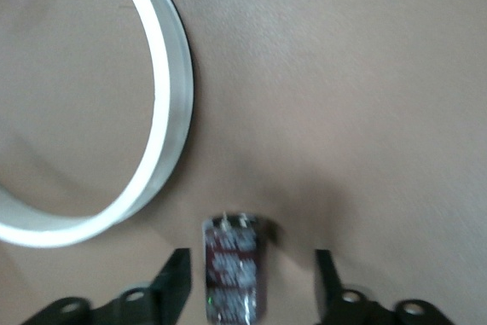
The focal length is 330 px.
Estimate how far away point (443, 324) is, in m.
0.098
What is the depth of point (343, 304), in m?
0.110
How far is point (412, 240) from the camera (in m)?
0.154
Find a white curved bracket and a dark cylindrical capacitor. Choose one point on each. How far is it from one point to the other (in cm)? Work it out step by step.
White curved bracket: at (22, 224), depth: about 17.8 cm
Dark cylindrical capacitor: at (236, 240), depth: about 14.2 cm
Difference in the image plane: about 12.1 cm
Depth difference = 17.8 - 14.2 = 3.6 cm
Total distance = sqrt(difference in the image plane^2 + depth difference^2) = sqrt(12.1^2 + 3.6^2) = 12.6 cm
